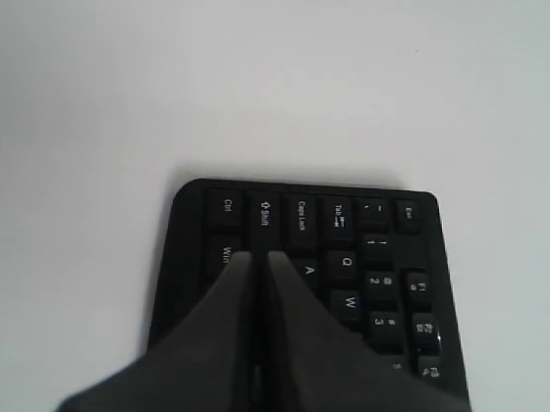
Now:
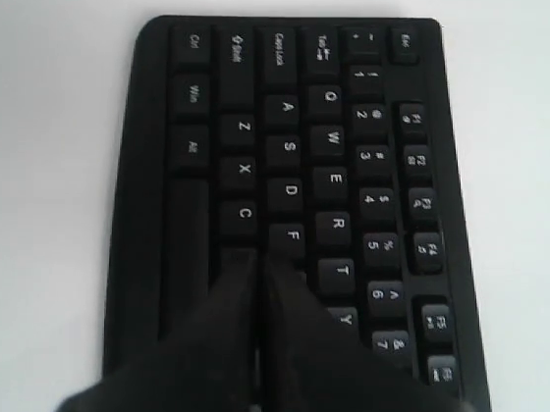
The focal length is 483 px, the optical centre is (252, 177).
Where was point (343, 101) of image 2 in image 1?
[357, 265]
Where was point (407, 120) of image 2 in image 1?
[413, 288]
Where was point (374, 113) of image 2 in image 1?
[384, 278]
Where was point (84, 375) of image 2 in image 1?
out of view
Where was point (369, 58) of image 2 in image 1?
[378, 227]
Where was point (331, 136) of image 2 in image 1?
[348, 301]
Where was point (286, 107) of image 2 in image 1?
[308, 270]
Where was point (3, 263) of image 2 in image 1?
out of view
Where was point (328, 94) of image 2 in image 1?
[345, 260]
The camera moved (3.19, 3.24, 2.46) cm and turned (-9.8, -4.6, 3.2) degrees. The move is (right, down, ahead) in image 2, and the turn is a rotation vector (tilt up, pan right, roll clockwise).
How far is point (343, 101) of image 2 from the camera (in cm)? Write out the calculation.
Match in image 1: (357, 265)
Lens distortion: small
With the camera's turn undone = (357, 265) rotated by (9.8, 4.6, -3.2) degrees = (399, 175)
Disparity in y = 175 - 101 = 74 px
Pixels from centre = 175 - 177 = -2 px
Depth = (focal length * move down - pixels from centre * move ahead) / disparity = (483 * 3.24 - (-2) * 2.46) / 74 = (1564.92 - (-4.92)) / 74 = 1569.84 / 74 = 21.2 cm
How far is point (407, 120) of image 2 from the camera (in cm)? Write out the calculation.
Match in image 1: (413, 288)
Lens distortion: small
With the camera's turn undone = (413, 288) rotated by (9.8, 4.6, -3.2) degrees = (457, 195)
Disparity in y = 195 - 120 = 75 px
Pixels from centre = 195 - 177 = 18 px
Depth = (focal length * move down - pixels from centre * move ahead) / disparity = (483 * 3.24 - 18 * 2.46) / 75 = (1564.92 - 44.28) / 75 = 1520.64 / 75 = 20.3 cm
